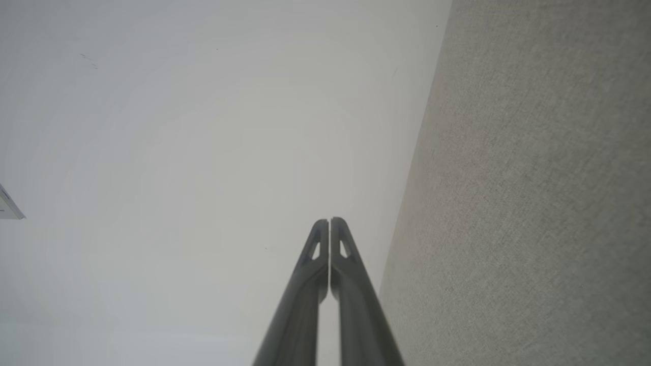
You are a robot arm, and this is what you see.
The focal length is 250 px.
camera to point (559, 105) distance pls
Options: 53 mm | 87 mm | 237 mm | 144 mm
144 mm
Point (579, 338) is less than 77 mm from camera, true?
Options: No | Yes
No
How much distance separates the camera from point (581, 103)?
Options: 130 mm | 267 mm
130 mm
Tell me the distance from the viewpoint to point (463, 18).
Options: 445 mm | 268 mm
268 mm
What is the depth value of point (556, 295)?
Options: 20 mm | 73 mm | 141 mm | 38 mm
141 mm
I'd like the distance from the camera to point (463, 129).
Options: 132 mm | 912 mm | 479 mm | 251 mm
251 mm
What's the camera's distance to point (43, 162)?
Options: 513 mm | 853 mm | 309 mm
513 mm
